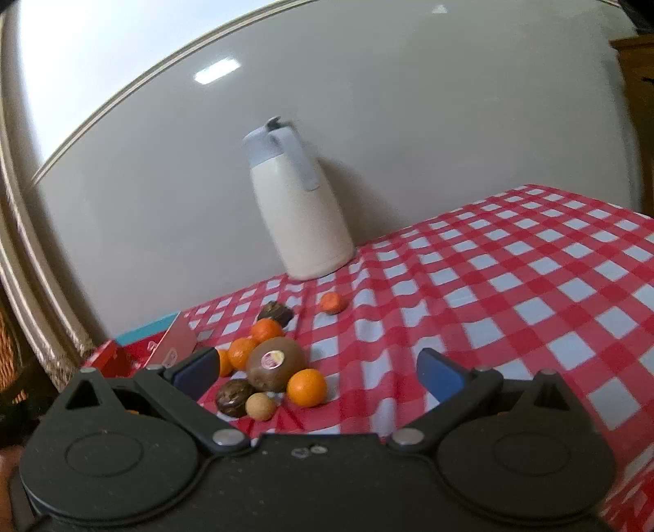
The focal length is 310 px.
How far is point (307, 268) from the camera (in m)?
0.482
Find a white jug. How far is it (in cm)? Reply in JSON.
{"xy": [296, 200], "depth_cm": 44.3}
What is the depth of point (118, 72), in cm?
47.7
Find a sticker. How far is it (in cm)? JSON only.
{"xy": [273, 359], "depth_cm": 25.5}
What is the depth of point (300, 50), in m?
0.464
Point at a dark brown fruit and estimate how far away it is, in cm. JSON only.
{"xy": [232, 396], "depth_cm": 24.9}
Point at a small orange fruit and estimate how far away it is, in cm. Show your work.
Pixel: (307, 386)
Edges: (286, 388), (327, 388)
Size in pixels = 327 − 286 = 41 px
Real size ≈ 3.2 cm
Depth = focal length × real size / size in pixels = 310 × 3.2 / 41 = 24.2 cm
